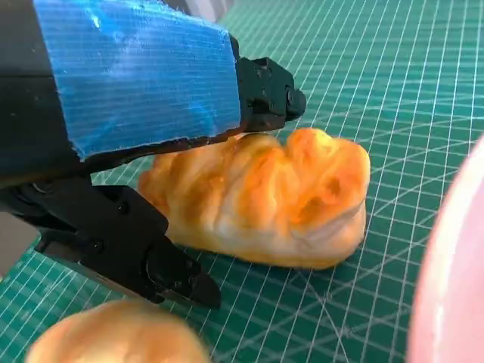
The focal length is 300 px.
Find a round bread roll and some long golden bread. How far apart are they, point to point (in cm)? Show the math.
Round bread roll: at (114, 336), depth ≈ 10.4 cm
Long golden bread: at (265, 200), depth ≈ 11.6 cm
Offset in the image plane ≈ 7.2 cm
Depth offset = 11.6 − 10.4 = 1.2 cm
Straight-line distance = √(offset in the image plane² + depth offset²) = √(7.2² + 1.2²) = 7.3 cm
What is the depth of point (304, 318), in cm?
13.1
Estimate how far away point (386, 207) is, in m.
0.152
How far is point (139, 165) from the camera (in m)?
0.218
